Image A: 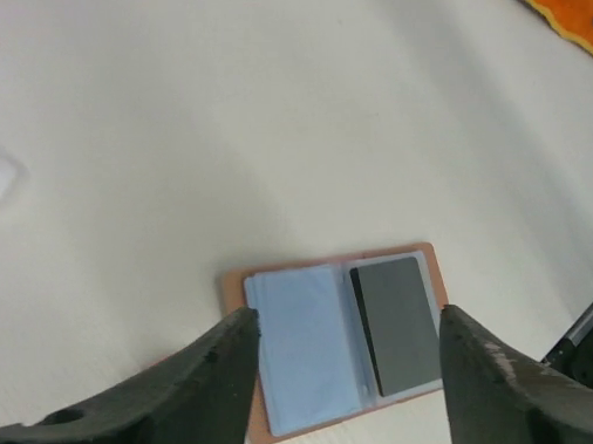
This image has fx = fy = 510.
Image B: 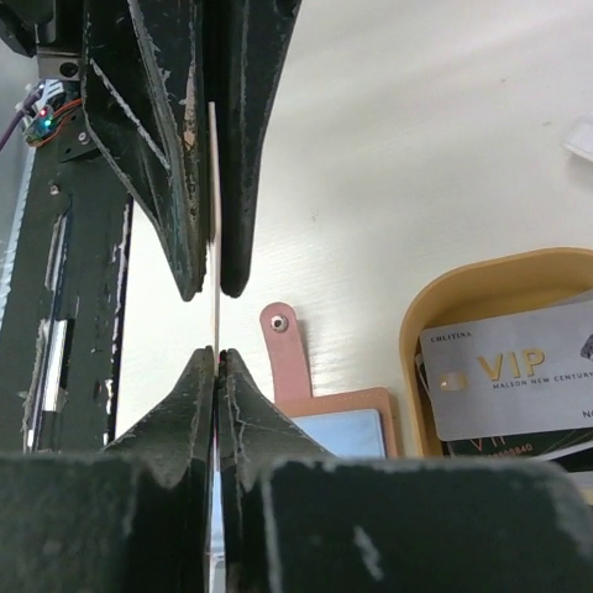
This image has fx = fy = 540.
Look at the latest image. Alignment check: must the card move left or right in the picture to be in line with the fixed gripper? Left
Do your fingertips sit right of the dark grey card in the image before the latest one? No
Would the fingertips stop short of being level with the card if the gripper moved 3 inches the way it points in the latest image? No
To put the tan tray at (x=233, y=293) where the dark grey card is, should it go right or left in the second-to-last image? Right
